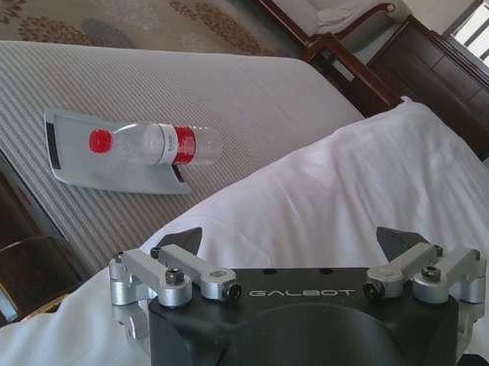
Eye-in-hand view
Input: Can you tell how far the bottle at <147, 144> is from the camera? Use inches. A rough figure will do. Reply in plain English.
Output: From the viewpoint of this photo, the bottle at <147, 144> is 22 inches away.
